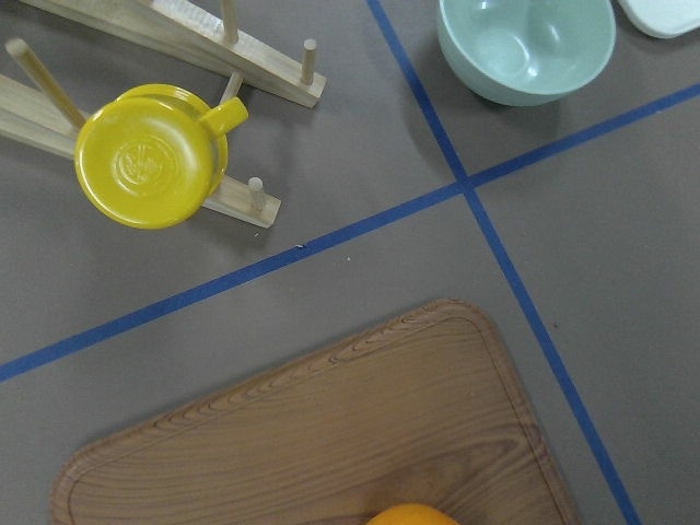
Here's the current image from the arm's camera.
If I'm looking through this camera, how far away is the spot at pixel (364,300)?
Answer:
It's about 35.5 centimetres away.
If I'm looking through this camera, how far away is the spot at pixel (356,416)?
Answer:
It's about 32.3 centimetres away.
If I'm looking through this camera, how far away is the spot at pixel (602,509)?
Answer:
It's about 34.5 centimetres away.
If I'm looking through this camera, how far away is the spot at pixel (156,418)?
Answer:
It's about 31.3 centimetres away.
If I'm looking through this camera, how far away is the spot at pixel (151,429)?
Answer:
It's about 30.7 centimetres away.
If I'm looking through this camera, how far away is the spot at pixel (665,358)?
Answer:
It's about 37.8 centimetres away.
